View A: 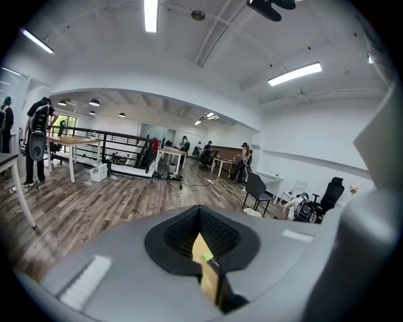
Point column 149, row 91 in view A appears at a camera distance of two hundred four centimetres.
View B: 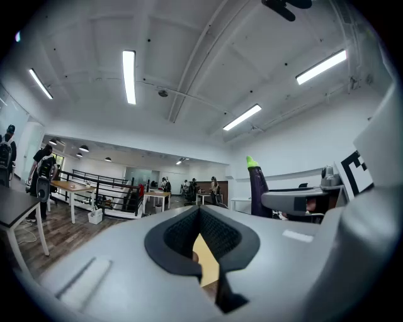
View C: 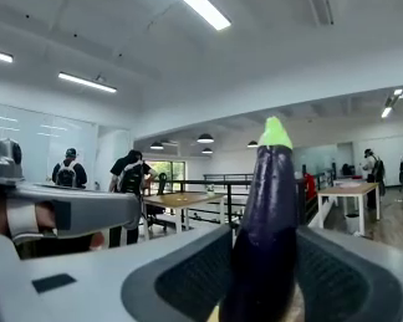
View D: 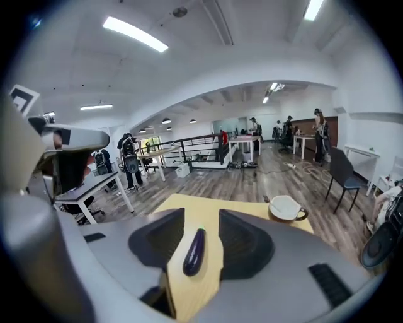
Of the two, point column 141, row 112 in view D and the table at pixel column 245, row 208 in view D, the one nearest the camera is the table at pixel column 245, row 208 in view D.
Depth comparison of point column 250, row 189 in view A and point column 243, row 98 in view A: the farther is point column 243, row 98 in view A.
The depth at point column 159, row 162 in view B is six hundred ten centimetres.
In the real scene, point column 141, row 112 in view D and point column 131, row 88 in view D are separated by one hundred twenty-eight centimetres, point to point.
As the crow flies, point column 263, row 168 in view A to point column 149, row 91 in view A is four hundred sixty-eight centimetres.
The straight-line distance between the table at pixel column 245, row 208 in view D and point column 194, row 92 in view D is three hundred eighteen centimetres.
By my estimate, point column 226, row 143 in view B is four hundred seventy-three centimetres from the camera.
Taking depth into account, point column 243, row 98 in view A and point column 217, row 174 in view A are three hundred forty-nine centimetres apart.
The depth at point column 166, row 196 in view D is one hundred ninety-two centimetres.
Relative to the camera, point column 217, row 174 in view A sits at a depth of four hundred sixty centimetres.
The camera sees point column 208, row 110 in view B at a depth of three hundred eight centimetres.
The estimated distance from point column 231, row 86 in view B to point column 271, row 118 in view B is two hundred three centimetres.
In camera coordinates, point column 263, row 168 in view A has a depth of three hundred forty-one centimetres.
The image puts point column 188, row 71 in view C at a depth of four hundred forty-four centimetres.
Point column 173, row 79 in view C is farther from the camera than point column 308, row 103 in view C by two hundred thirty-two centimetres.
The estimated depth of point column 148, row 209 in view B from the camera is three hundred fifty-two centimetres.
